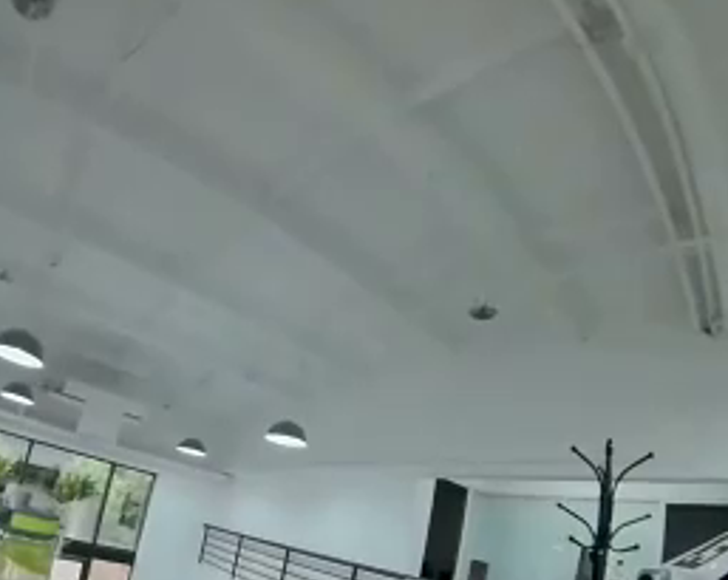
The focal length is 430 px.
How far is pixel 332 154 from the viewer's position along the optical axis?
305.9cm

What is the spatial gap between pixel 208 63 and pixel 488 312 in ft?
7.796

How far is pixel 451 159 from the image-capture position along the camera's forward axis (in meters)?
3.007

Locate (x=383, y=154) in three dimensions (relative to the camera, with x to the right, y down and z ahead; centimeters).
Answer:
(14.0, -91.0, 303.5)

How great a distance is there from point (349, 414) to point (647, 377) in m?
3.510

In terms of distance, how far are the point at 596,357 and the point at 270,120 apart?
11.988 feet

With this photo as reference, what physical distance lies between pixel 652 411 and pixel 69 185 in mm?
5366

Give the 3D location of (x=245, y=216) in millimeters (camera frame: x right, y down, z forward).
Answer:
(-929, -619, 3510)

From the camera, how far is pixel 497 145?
2859 mm

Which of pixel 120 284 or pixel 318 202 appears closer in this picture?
pixel 318 202

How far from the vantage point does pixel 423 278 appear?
3977 millimetres

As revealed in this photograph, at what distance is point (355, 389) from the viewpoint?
5696mm

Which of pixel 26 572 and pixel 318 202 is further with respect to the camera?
pixel 318 202

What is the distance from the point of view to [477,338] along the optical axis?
4569mm

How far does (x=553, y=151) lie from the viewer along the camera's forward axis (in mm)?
2794

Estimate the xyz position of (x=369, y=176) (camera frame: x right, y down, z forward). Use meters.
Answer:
(0.046, -0.796, 3.188)

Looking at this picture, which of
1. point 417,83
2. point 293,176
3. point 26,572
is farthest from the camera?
point 293,176

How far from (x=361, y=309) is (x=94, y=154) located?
270.5cm

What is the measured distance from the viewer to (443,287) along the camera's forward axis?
13.270 feet

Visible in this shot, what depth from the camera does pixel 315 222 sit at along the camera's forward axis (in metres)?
3.560

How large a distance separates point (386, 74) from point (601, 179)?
4.902 ft

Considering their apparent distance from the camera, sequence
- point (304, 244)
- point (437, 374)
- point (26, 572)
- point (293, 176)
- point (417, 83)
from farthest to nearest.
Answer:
point (437, 374)
point (304, 244)
point (293, 176)
point (417, 83)
point (26, 572)

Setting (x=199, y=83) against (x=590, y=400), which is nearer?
(x=199, y=83)
